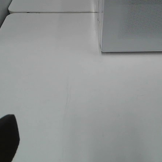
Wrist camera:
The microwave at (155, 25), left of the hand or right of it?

Right

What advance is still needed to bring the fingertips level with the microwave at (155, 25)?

40 centimetres

